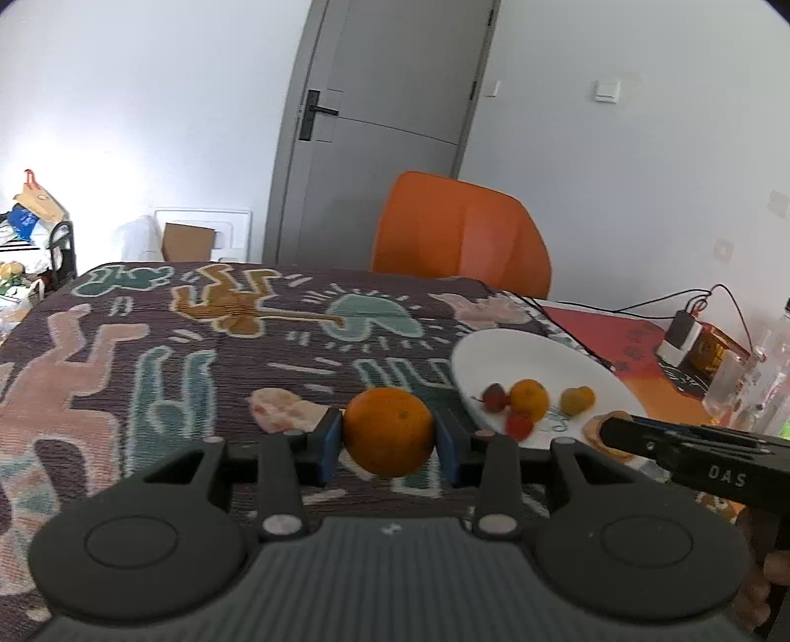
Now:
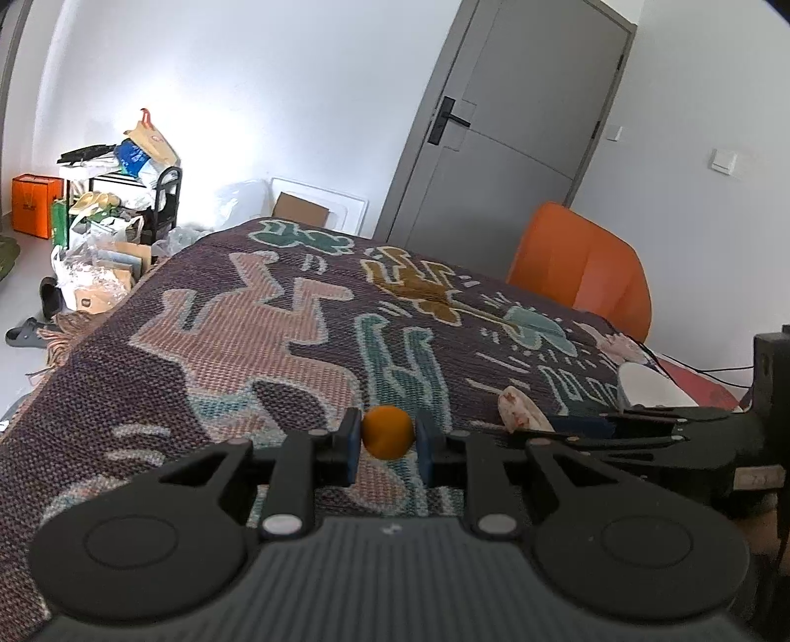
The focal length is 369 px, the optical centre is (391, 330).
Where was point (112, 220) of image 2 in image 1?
[15, 289]
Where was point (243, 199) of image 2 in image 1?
[129, 239]
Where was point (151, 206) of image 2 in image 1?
[49, 267]
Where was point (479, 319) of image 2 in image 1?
[292, 322]
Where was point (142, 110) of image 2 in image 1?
[26, 171]
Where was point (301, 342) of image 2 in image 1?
[83, 393]
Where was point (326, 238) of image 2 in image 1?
[146, 273]
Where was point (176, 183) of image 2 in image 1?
[68, 237]
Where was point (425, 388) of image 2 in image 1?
[188, 419]
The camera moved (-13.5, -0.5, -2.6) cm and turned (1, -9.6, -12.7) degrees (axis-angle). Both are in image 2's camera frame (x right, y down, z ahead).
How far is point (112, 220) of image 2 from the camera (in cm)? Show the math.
Same point in image 1: (15, 289)
Lens distortion: too large to triangulate
Depth by eye ≈ 114.0 cm
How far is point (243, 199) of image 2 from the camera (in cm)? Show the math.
Same point in image 1: (129, 239)
Lens distortion: too large to triangulate
Depth by eye ≈ 138.7 cm
